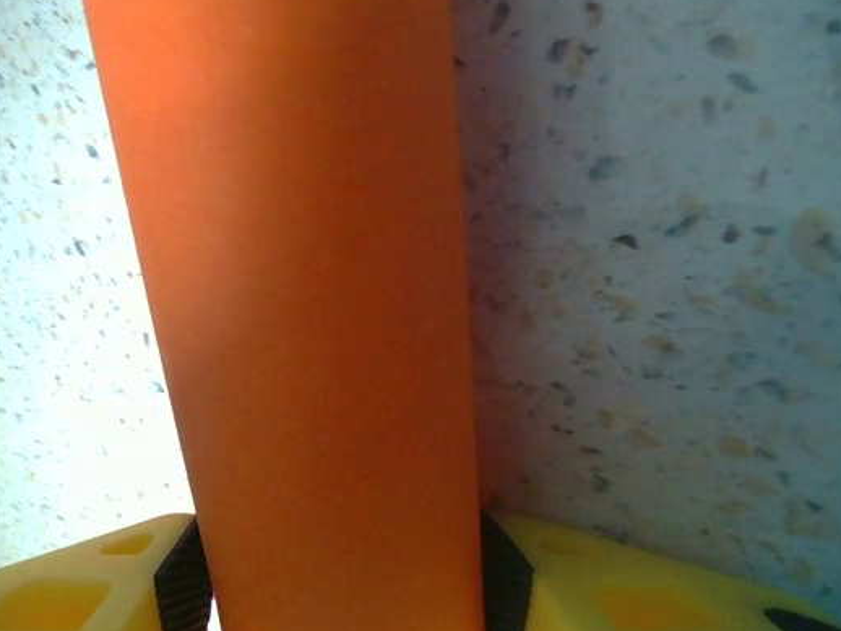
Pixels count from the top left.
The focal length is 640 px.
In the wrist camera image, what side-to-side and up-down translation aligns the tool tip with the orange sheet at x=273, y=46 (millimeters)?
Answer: left: 7mm and up: 68mm
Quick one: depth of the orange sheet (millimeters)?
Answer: approx. 60mm
